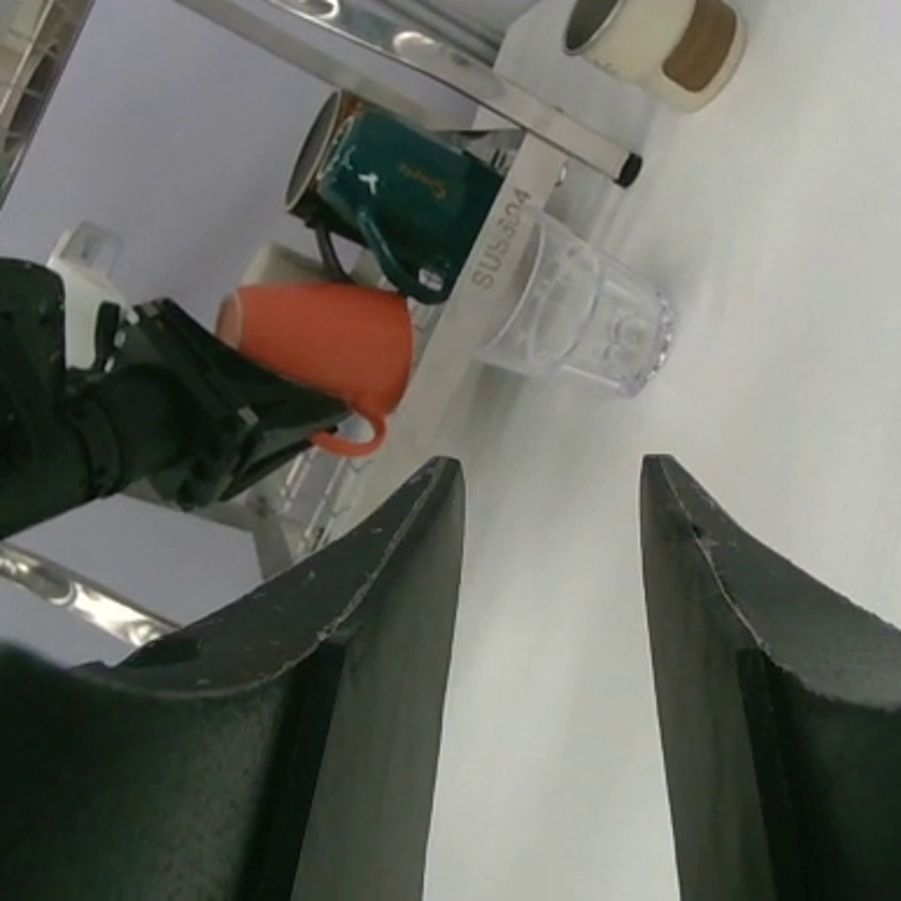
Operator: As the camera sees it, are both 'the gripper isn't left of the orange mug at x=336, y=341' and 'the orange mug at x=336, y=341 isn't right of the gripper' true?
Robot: yes
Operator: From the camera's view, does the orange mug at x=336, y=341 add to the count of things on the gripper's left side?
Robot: yes
